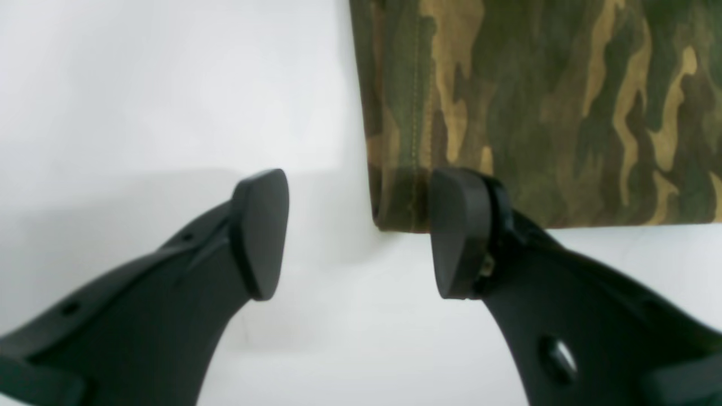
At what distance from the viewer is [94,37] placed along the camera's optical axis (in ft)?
0.488

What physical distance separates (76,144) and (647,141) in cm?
26.4

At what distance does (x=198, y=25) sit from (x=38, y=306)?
0.183m

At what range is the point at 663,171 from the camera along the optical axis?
4.63 inches

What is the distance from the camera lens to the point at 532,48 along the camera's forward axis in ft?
0.378

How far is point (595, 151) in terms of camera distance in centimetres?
12.0

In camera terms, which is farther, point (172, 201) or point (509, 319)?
point (172, 201)

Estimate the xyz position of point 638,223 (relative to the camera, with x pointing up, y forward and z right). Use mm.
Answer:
(-7, 121, 109)

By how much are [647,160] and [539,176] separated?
1.60 inches

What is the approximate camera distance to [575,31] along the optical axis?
0.114 meters

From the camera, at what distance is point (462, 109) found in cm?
11.9

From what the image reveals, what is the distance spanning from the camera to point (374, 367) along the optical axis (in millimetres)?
146

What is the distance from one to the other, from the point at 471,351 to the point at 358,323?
5.3cm

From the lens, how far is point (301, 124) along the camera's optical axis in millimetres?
138

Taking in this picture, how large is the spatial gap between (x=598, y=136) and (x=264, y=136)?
0.140m

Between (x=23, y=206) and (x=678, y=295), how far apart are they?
325 mm

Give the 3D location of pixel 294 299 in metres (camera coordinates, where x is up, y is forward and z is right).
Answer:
(-0.045, 0.148, -0.035)

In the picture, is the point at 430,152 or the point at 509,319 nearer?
the point at 509,319

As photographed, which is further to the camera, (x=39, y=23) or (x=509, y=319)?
(x=39, y=23)

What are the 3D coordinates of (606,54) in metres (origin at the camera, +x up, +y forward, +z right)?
(0.057, 0.114, 0.090)

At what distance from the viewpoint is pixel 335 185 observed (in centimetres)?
13.9
